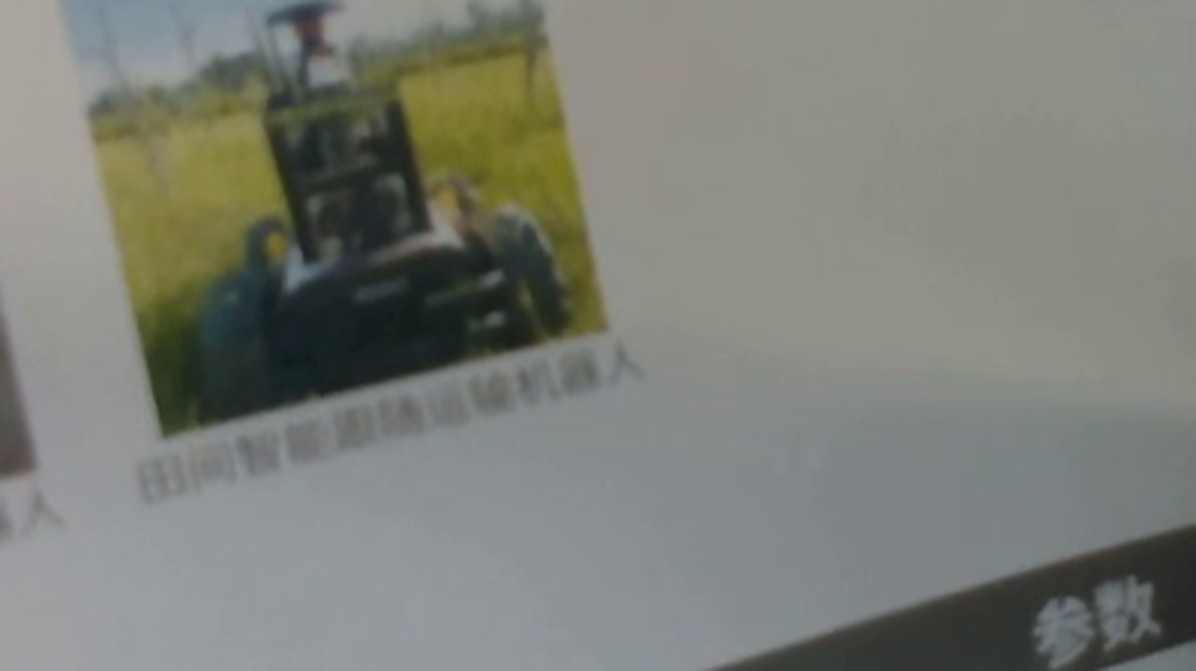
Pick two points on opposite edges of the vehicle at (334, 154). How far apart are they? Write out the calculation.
Real span ≈ 2.6 cm
Endpoints: (297, 3), (389, 378)
Span in the image = √((389 − 297)² + (378 − 3)²) = 386 px
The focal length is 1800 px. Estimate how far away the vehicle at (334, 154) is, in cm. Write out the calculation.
Depth = focal length × real span / span in the image = 1800 × 2.6 / 386 = 12.1 cm
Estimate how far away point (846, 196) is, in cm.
12.8
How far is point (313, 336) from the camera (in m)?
0.119
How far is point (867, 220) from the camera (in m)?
0.129
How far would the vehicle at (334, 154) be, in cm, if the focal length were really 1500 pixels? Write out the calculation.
Depth = focal length × real span / span in the image = 1500 × 2.6 / 386 = 10.1 cm
